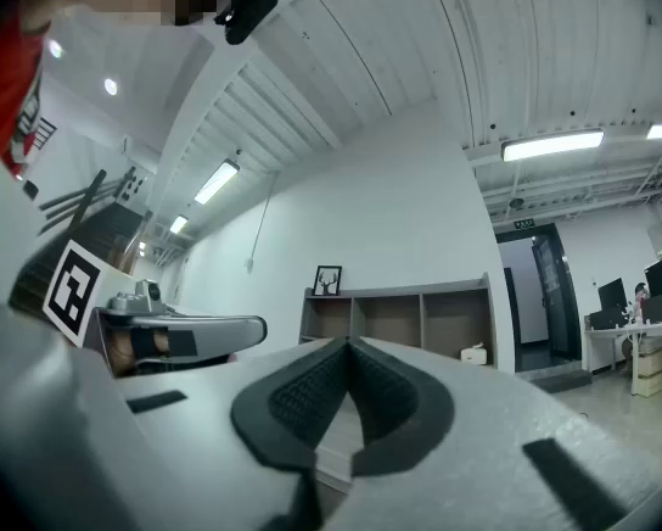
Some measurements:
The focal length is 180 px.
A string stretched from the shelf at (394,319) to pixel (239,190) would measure 3.0 meters.
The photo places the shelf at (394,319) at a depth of 0.8 meters.
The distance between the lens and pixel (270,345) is 1.3 meters.
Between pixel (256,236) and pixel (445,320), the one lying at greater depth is pixel (256,236).
